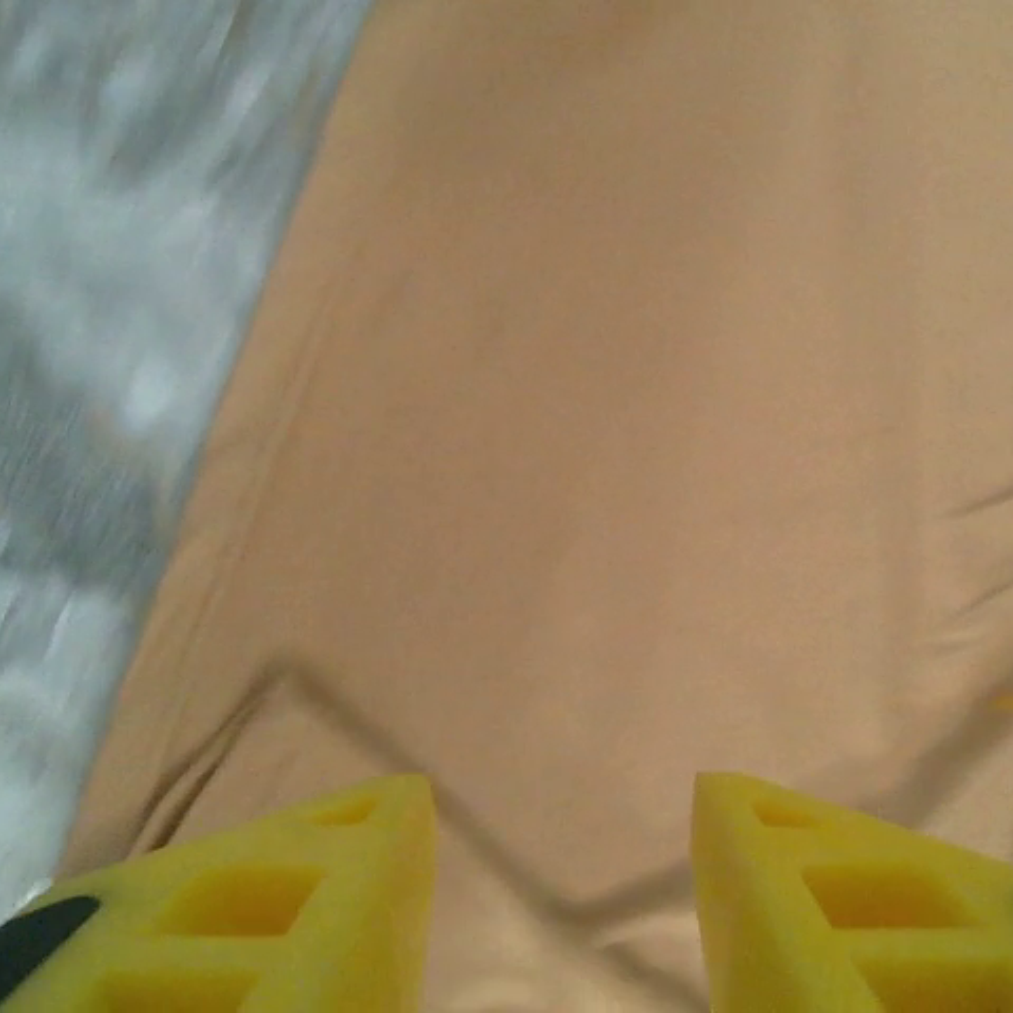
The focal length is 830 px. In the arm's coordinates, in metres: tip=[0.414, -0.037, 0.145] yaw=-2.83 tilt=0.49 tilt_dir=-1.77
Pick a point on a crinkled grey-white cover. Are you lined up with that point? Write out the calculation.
Crinkled grey-white cover: pixel (87, 163)
Spot straight below the gripper: (440, 634)
Offset right in the image: about -0.081 m
Offset up in the image: about 0.112 m
Image right, in the arm's axes = (cos(yaw), sin(yaw)) = (cos(-2.83), sin(-2.83)) = (-0.952, -0.307)
Image up, in the arm's axes = (-sin(yaw), cos(yaw)) = (0.307, -0.952)
Move = offset right * image right + offset up * image up = -0.081 * (-0.952, -0.307) + 0.112 * (0.307, -0.952) = (0.111, -0.082) m
New position = tip + move = (0.414, -0.037) + (0.111, -0.082) = (0.525, -0.119) m
Length of the move = sqrt(0.111^2 + (-0.082)^2) = 0.138 m
Lined up (within 0.02 m)? 0.138 >= 0.02, so no
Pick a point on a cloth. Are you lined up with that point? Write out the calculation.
Cloth: pixel (720, 399)
Spot straight below the gripper: (440, 634)
Offset right in the image: about 0.077 m
Offset up in the image: about 0.061 m
Image right, in the arm's axes = (cos(yaw), sin(yaw)) = (cos(-2.83), sin(-2.83)) = (-0.952, -0.307)
Image up, in the arm's axes = (-sin(yaw), cos(yaw)) = (0.307, -0.952)
Move = offset right * image right + offset up * image up = 0.077 * (-0.952, -0.307) + 0.061 * (0.307, -0.952) = (-0.055, -0.082) m
New position = tip + move = (0.414, -0.037) + (-0.055, -0.082) = (0.359, -0.119) m
Length of the move = sqrt((-0.055)^2 + (-0.082)^2) = 0.099 m
Lined up (within 0.02 m)? 0.099 >= 0.02, so no
